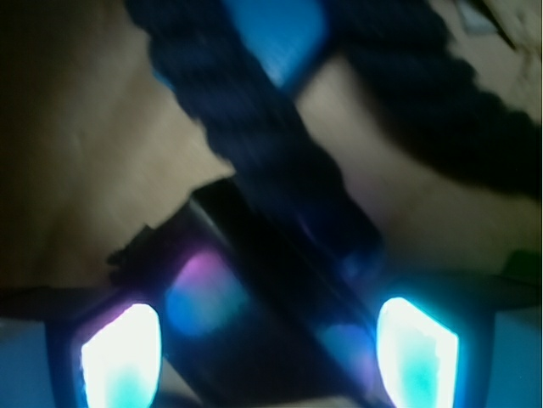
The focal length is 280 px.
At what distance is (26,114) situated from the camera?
79mm

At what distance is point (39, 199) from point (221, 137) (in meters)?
0.062

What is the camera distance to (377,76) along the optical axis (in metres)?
0.067

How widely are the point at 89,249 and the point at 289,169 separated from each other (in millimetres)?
64

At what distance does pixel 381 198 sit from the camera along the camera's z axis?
0.229 feet

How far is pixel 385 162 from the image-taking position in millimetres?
69

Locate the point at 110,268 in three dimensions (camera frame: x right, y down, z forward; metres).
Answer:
(-0.044, 0.018, 0.082)

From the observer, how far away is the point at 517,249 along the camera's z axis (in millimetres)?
67

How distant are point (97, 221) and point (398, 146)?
0.086 metres

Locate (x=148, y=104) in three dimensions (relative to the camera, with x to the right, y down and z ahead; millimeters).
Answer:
(-30, -28, 75)

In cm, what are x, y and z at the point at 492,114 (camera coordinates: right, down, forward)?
(5.8, -2.3, 6.4)

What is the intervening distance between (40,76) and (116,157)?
3.5 cm

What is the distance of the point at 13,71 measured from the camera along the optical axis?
7.7 centimetres

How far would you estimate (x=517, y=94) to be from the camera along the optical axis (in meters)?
0.062

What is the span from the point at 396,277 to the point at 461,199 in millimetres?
26

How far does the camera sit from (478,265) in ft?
0.226

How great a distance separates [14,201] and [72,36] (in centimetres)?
5.4

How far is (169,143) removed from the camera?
2.96 inches
